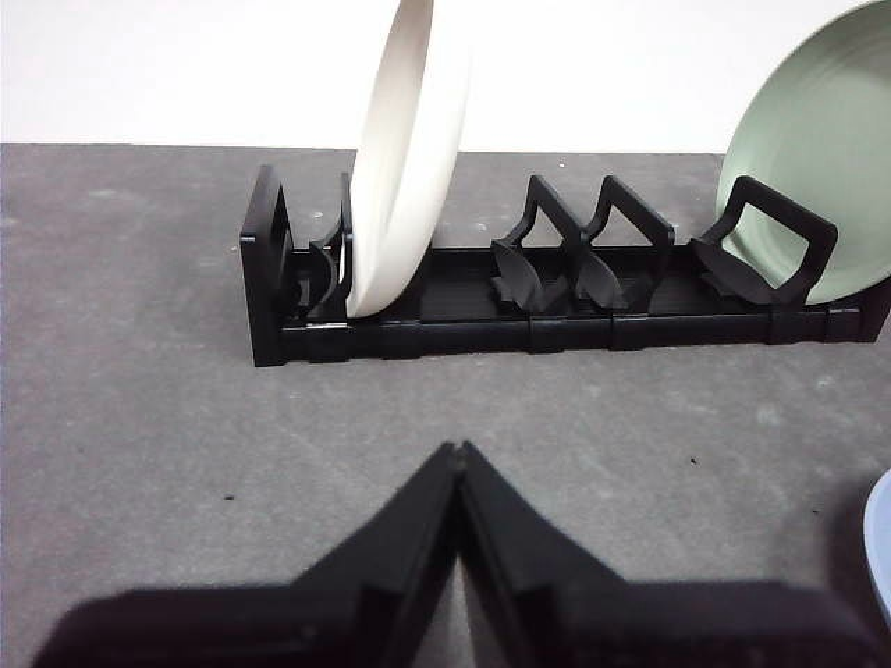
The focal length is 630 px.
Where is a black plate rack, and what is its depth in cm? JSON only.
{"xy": [577, 295], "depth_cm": 42.1}
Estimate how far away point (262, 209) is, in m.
0.35
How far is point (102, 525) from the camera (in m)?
0.26
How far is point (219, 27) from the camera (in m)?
0.64
